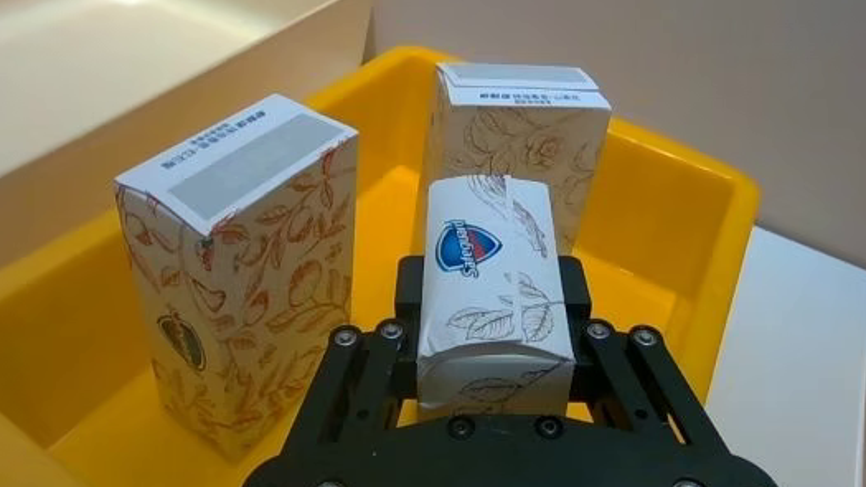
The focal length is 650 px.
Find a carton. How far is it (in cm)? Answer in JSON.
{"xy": [238, 217], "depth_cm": 16.2}
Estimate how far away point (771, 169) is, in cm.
35.6
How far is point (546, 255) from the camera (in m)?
0.158
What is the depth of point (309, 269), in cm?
20.2
